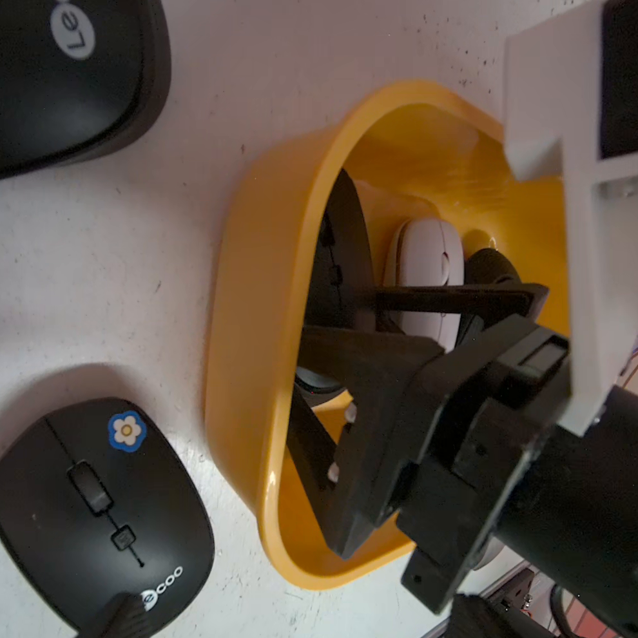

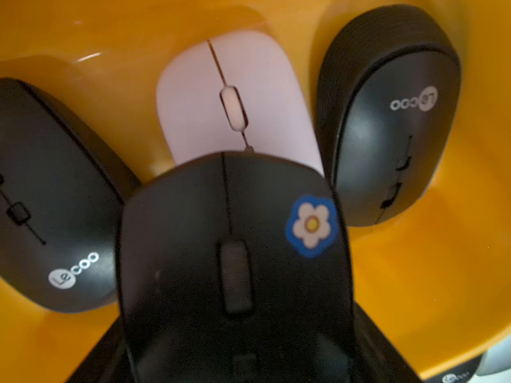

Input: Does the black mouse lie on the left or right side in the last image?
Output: Right.
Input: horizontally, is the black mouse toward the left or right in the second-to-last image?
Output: Left.
